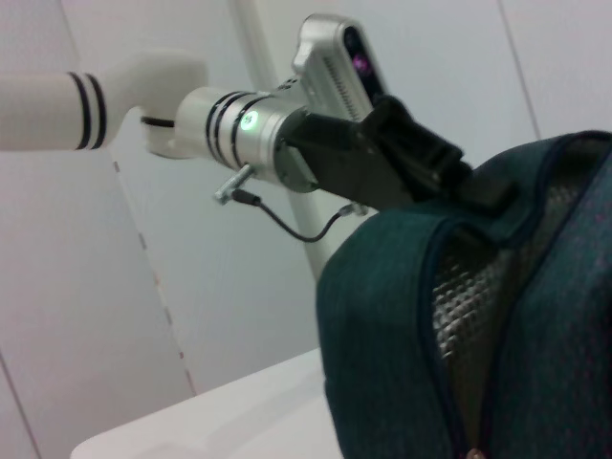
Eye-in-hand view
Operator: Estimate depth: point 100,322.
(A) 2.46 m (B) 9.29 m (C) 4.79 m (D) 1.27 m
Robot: D
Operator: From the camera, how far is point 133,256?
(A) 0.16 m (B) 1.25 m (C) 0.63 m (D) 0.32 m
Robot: B
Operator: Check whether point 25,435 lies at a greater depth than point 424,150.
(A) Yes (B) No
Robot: A
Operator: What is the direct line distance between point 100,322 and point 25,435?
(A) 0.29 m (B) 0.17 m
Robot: A
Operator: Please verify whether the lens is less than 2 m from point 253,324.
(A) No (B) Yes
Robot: B
